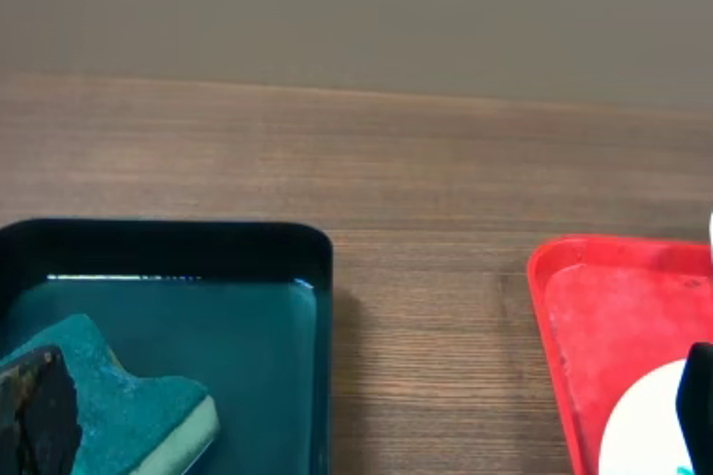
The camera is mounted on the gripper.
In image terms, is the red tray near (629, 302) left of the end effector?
No

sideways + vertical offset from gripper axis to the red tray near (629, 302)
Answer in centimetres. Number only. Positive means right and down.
(15.0, 16.1)

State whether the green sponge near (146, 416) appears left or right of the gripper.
left

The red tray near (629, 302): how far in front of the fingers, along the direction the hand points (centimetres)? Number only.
21.9

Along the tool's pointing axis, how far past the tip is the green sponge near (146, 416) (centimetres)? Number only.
10.3

